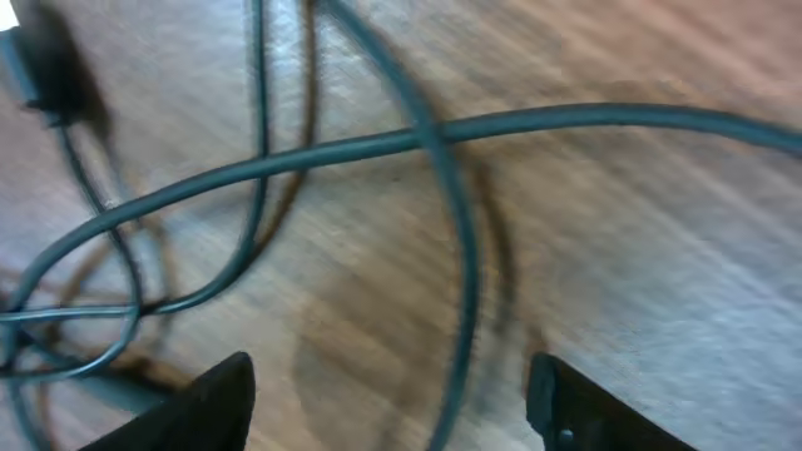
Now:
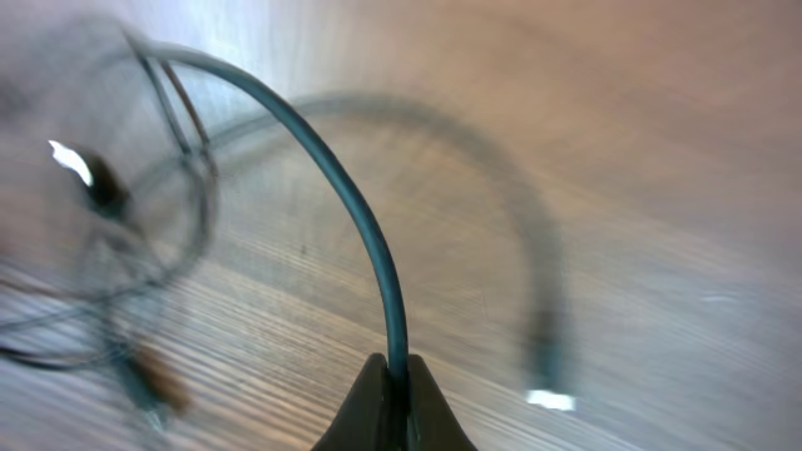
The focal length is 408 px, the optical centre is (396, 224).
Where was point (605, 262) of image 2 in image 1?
out of view
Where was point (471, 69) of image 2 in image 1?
out of view
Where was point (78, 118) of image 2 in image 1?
out of view
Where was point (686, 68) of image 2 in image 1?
out of view
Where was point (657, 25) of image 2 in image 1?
out of view
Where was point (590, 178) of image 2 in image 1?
out of view
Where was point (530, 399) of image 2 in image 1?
out of view
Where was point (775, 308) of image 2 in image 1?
out of view
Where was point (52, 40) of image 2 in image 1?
out of view
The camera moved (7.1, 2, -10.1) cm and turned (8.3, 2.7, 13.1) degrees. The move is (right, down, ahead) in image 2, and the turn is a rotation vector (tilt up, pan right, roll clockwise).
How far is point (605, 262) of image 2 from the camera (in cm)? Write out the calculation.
In image 1: out of view, so can't triangulate
Estimated depth ≈ 18.3 cm
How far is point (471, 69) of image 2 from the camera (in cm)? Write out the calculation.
In image 1: out of view, so can't triangulate
Estimated depth ≈ 17.8 cm
